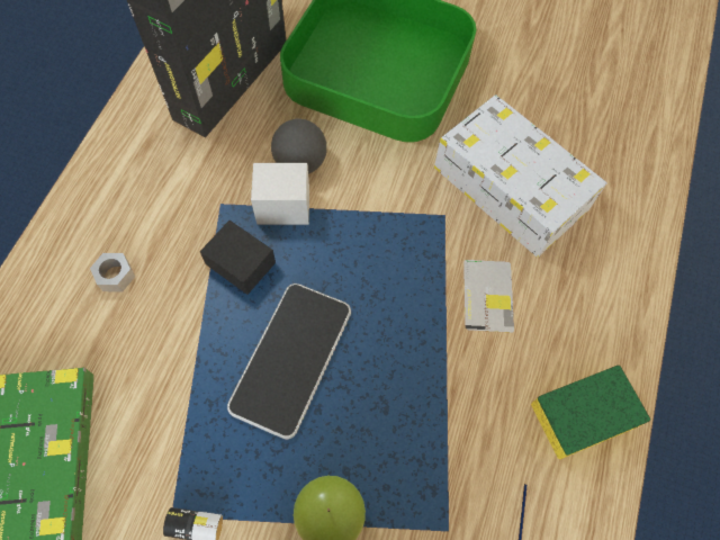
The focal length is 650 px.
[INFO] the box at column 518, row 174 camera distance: 73.0 centimetres.
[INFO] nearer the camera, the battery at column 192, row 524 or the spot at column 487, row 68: The battery at column 192, row 524.
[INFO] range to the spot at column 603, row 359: 70.6 centimetres.
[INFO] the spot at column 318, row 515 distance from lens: 57.4 centimetres.
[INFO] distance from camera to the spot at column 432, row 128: 81.4 centimetres.
